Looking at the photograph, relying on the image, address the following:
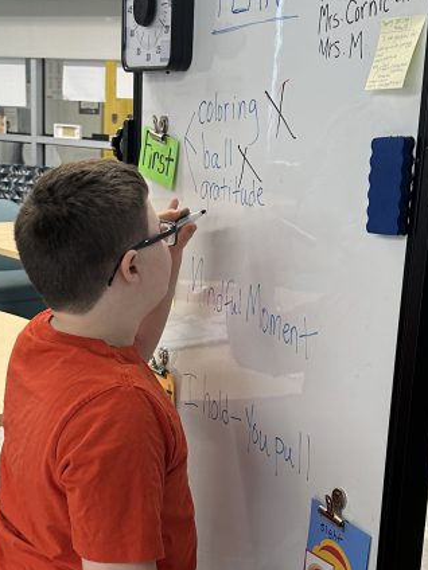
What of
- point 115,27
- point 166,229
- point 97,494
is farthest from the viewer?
point 115,27

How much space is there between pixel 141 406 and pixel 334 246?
312mm

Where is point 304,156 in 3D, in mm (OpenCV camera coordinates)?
(113, -159, 1262)

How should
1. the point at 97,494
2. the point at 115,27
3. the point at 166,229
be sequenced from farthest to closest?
1. the point at 115,27
2. the point at 166,229
3. the point at 97,494

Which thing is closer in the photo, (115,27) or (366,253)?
(366,253)

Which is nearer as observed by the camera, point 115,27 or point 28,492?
point 28,492

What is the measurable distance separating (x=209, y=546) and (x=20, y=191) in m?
7.05

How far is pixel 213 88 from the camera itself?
150 centimetres

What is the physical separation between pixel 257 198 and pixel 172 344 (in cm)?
38

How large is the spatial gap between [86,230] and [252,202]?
0.31 meters

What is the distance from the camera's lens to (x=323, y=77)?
48.0 inches

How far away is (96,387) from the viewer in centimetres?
111

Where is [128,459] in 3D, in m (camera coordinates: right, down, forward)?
(-0.10, 0.20, 1.07)

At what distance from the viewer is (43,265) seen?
118 centimetres

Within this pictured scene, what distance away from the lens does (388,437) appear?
43.5 inches

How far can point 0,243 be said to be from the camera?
15.6 ft

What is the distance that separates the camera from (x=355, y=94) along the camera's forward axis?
3.80ft

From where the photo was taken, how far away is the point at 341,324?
1.20 m

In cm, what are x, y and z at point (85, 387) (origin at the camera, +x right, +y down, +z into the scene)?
(-15, 12, 111)

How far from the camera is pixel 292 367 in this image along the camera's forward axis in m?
1.31

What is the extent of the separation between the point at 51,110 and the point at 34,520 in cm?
768

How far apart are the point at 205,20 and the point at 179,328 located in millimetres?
484
